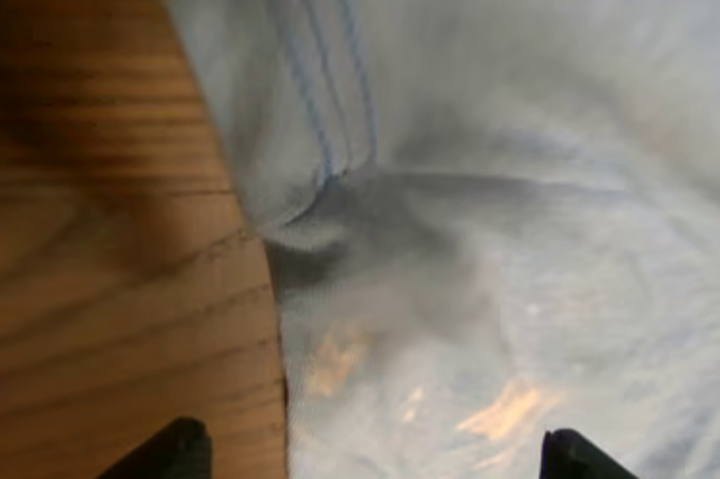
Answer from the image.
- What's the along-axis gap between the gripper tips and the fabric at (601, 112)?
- 33 millimeters
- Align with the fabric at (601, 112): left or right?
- right
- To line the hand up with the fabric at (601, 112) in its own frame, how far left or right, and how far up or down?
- right: 38 millimeters, up: 44 millimeters
